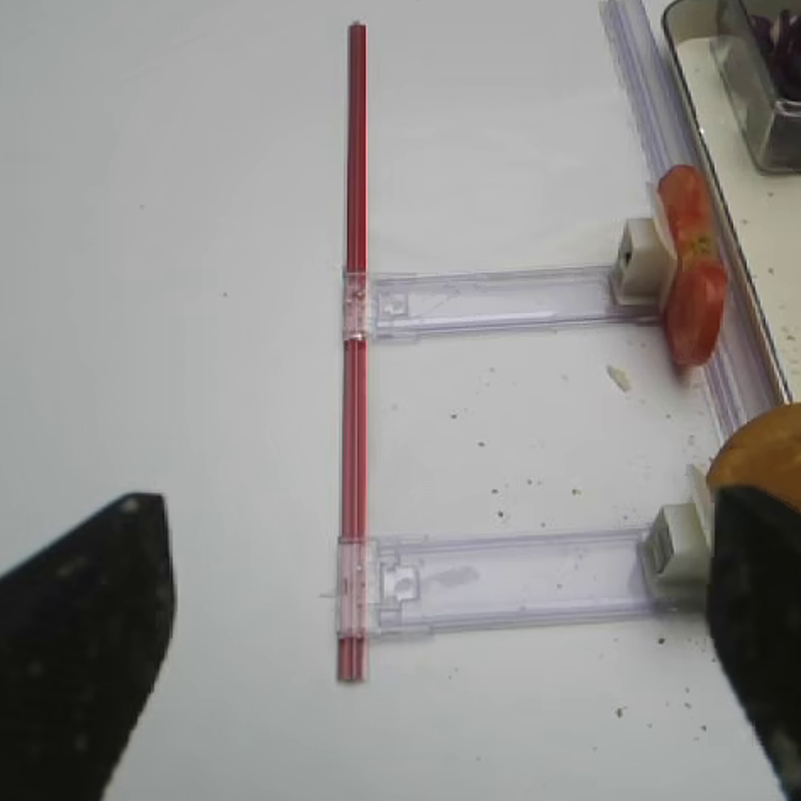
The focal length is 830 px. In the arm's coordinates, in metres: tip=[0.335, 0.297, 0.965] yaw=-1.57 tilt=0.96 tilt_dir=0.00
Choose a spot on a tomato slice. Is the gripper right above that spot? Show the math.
Tomato slice: at (696, 300)
Where the gripper would land: (437, 761)
Offset right in the picture ≈ 0.112 m
Offset up in the picture ≈ 0.169 m
Picture right, in the arm's axes = (cos(yaw), sin(yaw)) = (cos(-1.57), sin(-1.57)) = (0.001, -1.000)
Picture up, in the arm's axes = (-sin(yaw), cos(yaw)) = (1.000, 0.001)
Move = offset right × picture right + offset up × picture up = 0.112 × (0.001, -1.000) + 0.169 × (1.000, 0.001) = (0.169, -0.112) m
Goal = tip + move = (0.335, 0.297) + (0.169, -0.112) = (0.504, 0.185) m
Length of the move = √(0.169² + (-0.112)²) = 0.203 m
Lined up (within 0.02 m)? 0.203 ≥ 0.02, so no
